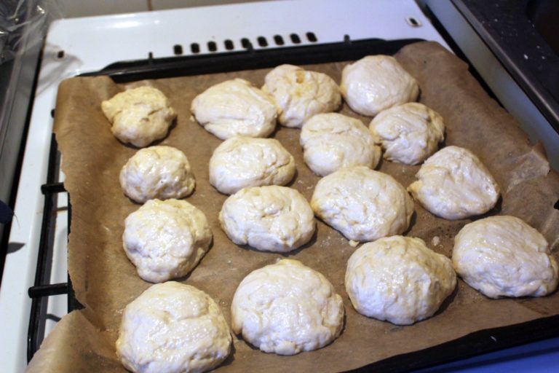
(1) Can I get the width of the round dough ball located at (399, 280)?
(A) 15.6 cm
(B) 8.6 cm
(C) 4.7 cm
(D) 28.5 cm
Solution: (B) 8.6 cm
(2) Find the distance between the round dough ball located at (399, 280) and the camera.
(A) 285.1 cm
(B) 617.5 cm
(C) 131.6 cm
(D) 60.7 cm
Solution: (D) 60.7 cm
